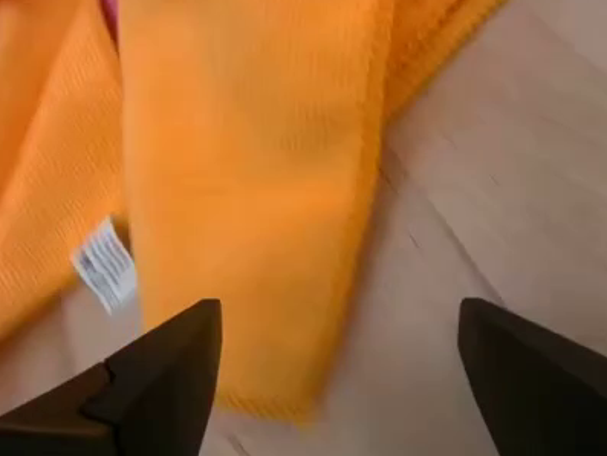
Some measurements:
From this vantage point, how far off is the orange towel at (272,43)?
0.128 m
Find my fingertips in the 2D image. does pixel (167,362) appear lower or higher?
Lower
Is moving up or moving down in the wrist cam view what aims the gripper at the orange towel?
Up
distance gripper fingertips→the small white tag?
0.106 m
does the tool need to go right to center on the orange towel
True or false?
False
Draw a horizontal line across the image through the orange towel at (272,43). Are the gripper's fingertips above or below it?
Below
